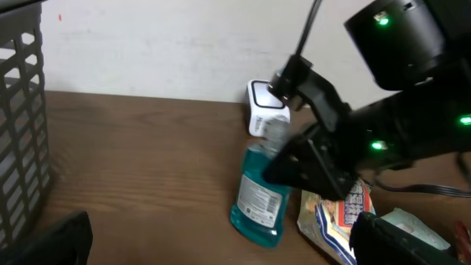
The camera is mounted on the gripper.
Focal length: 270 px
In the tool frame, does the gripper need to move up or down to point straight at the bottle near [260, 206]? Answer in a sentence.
To aim directly at the bottle near [260, 206], the end effector must shift, in its own frame, down.
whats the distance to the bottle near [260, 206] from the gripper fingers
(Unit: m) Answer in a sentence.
The Euclidean distance from the gripper fingertips to the bottle near [260, 206] is 0.254 meters.
